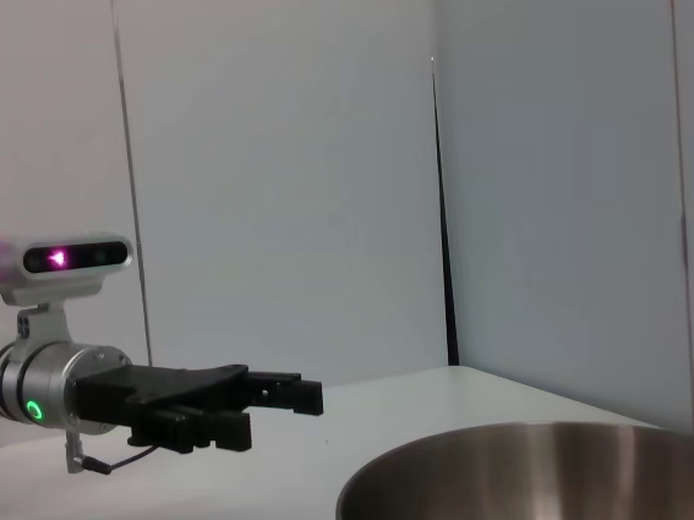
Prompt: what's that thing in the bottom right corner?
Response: it's a shiny metal bowl or pot, only partly in view.

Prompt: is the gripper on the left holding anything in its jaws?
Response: no, its jaws are empty.

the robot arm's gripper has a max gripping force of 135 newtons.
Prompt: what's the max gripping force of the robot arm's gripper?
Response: its max gripping force is 135 newtons.

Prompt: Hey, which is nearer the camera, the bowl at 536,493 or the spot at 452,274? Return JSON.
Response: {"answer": "bowl at 536,493"}

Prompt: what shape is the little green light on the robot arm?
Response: a small ring

